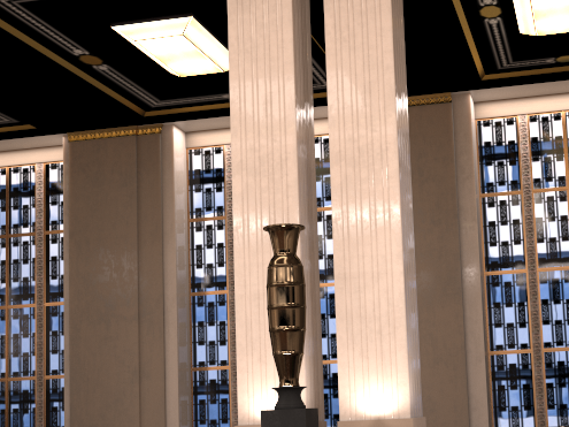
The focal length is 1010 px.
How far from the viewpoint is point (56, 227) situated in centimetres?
1936

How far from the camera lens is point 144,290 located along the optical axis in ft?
58.8

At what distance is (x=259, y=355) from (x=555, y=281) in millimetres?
7961

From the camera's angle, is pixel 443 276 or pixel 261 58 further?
pixel 443 276

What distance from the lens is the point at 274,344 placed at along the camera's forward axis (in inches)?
338

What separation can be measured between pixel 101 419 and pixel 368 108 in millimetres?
9688

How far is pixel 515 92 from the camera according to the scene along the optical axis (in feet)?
55.3

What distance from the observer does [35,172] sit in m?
19.7

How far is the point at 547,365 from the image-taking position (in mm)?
16220

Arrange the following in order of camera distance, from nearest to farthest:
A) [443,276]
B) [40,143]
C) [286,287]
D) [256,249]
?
[286,287] → [256,249] → [443,276] → [40,143]

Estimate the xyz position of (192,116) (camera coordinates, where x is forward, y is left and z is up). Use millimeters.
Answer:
(18027, 1576, 1662)

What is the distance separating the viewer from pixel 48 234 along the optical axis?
1937cm

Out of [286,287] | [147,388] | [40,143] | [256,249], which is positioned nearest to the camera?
[286,287]

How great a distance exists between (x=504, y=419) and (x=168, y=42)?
7.96 metres

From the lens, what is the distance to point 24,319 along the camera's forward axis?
63.1 feet

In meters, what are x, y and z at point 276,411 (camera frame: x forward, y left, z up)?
(8.36, 0.07, -1.64)

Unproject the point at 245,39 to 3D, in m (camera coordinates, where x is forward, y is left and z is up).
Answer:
(10.68, 0.39, 1.78)

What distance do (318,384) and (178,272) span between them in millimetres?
7988

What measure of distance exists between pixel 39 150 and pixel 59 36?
543 centimetres

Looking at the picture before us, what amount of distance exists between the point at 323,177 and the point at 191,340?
12.2ft

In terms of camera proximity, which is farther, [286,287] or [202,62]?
[202,62]

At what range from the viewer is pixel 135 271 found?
1801 centimetres

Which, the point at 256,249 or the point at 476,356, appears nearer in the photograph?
the point at 256,249
